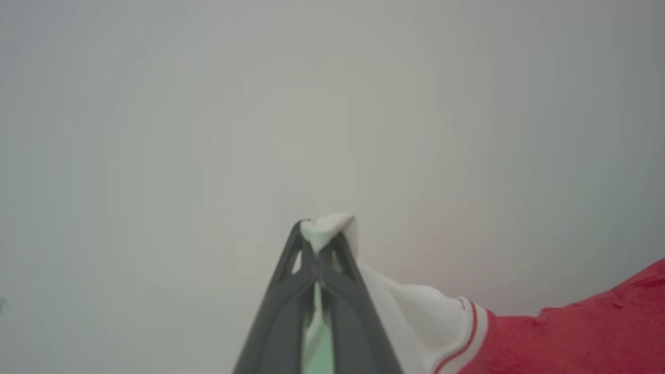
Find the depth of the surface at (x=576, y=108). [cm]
32.1

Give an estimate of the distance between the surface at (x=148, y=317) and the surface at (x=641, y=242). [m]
0.434

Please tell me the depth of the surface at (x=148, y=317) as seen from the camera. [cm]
23.1

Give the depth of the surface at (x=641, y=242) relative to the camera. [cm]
31.5

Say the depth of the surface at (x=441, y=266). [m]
0.248

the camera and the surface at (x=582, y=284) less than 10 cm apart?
No

